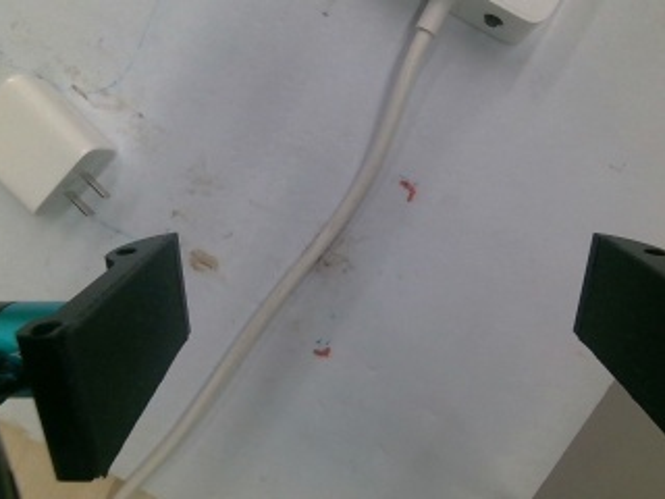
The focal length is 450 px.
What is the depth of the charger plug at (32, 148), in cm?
21.7
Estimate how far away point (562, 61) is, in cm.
21.4
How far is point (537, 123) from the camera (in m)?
0.220
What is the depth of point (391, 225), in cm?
23.2
